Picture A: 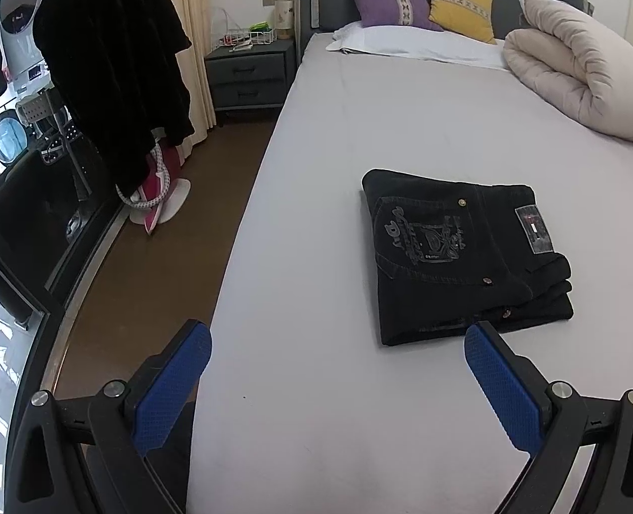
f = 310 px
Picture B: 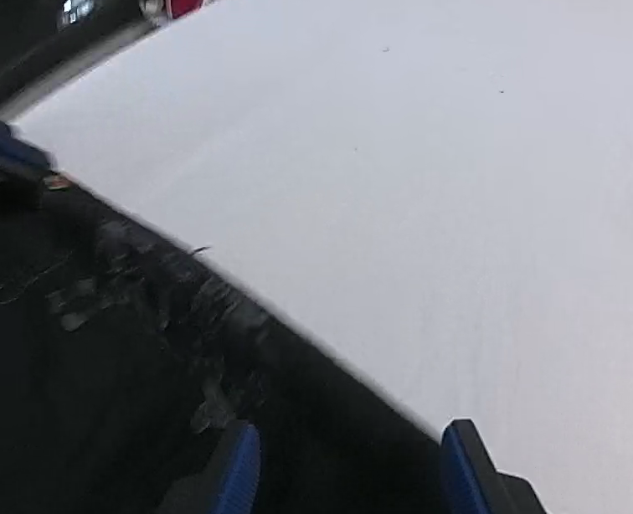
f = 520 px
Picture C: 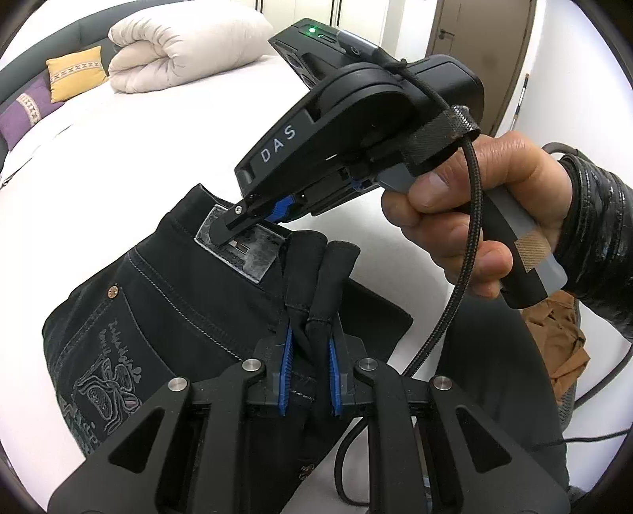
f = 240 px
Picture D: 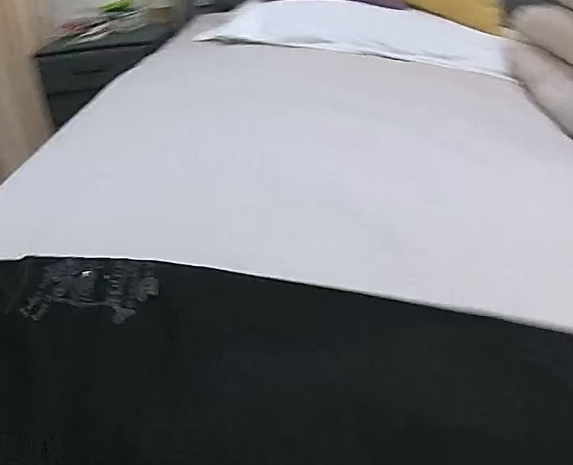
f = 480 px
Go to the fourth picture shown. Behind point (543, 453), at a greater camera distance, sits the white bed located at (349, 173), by 0.299 m.
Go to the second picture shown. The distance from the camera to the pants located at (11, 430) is 0.201 m.
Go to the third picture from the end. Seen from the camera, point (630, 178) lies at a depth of 0.291 m.
